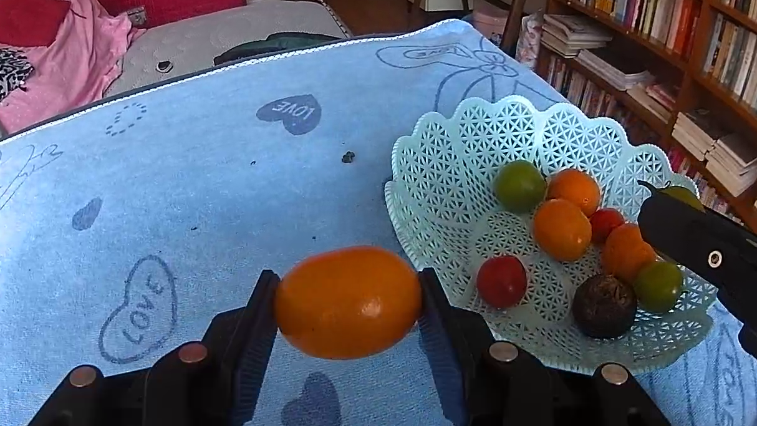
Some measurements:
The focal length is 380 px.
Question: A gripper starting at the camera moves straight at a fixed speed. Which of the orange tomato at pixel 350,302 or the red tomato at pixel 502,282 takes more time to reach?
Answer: The red tomato.

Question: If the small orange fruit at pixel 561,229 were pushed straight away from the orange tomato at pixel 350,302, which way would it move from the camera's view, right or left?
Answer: Right.

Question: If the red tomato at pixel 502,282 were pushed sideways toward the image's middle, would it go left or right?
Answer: Left.

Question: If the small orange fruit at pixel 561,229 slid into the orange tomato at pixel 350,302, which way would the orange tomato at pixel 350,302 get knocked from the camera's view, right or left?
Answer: Left.

